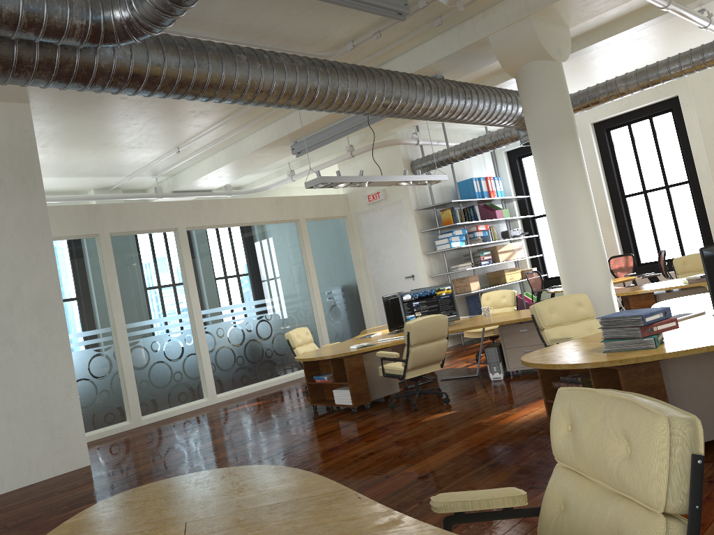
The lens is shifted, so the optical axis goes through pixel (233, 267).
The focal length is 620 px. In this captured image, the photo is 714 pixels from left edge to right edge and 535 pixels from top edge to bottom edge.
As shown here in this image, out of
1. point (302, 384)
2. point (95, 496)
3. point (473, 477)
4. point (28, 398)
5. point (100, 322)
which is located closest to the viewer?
point (473, 477)

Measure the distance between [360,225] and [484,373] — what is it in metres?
5.38

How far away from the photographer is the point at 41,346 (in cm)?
718

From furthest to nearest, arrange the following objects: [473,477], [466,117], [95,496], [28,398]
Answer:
[466,117], [28,398], [95,496], [473,477]

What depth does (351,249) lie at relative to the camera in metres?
13.3

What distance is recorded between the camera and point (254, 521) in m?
2.17

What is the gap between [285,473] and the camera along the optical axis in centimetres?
270

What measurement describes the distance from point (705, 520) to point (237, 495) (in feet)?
8.12

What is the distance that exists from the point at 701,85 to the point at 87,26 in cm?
1202

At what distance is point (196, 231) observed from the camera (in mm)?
10837

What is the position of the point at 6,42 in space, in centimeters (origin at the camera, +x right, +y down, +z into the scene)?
(-150, -149, 409)

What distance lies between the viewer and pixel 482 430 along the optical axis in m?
5.58

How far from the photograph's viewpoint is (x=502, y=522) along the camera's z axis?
3.56 meters

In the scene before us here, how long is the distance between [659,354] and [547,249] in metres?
16.7

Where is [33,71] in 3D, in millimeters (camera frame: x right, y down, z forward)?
(-1383, -1360, 4284)

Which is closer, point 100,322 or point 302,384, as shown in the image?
point 100,322

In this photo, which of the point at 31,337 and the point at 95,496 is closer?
the point at 95,496

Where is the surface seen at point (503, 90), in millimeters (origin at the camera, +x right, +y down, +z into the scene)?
(3663, -2411, 8401)

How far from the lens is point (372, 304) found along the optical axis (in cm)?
1316

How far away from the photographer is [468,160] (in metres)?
13.8

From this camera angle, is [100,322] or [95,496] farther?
[100,322]

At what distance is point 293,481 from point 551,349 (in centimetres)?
309

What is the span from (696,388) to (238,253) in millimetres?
7920
